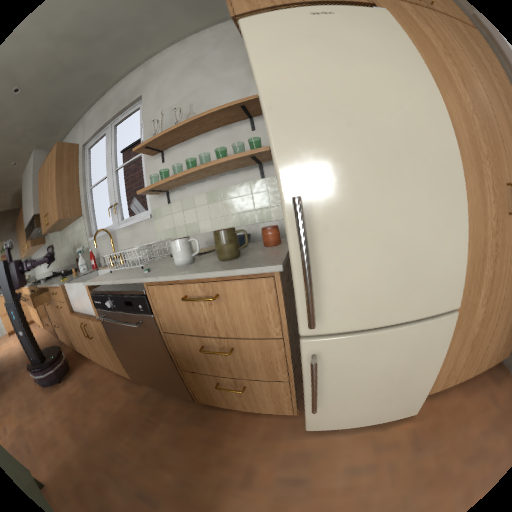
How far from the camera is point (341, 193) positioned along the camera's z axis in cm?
45.1

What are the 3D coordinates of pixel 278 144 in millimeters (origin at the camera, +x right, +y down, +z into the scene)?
(58, -288, 459)

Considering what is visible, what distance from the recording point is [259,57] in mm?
393

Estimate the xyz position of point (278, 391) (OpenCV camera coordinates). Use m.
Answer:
(0.100, 0.605, 0.746)

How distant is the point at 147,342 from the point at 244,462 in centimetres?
80.1

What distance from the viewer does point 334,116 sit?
1.320 ft

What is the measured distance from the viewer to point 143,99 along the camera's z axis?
45.81 inches

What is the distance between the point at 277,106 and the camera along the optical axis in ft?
1.413

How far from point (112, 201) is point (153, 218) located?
658 millimetres

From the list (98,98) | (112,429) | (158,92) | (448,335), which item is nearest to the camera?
(448,335)

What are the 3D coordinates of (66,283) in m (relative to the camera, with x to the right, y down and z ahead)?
(-1.601, 0.232, 1.136)

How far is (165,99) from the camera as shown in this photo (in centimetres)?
112.6

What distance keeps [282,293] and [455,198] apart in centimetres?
63.3

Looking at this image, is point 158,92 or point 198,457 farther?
point 158,92

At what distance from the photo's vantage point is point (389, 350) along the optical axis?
1.670 feet

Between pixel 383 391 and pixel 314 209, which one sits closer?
pixel 314 209

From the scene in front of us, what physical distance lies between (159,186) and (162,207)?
0.847ft

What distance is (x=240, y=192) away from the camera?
1.170m

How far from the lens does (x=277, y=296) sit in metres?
0.650

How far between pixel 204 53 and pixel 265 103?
136.1cm

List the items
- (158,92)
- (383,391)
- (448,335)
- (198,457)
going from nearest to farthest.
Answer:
1. (448,335)
2. (383,391)
3. (198,457)
4. (158,92)

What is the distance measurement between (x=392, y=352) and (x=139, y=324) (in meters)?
1.071

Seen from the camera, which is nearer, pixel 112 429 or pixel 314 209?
pixel 314 209
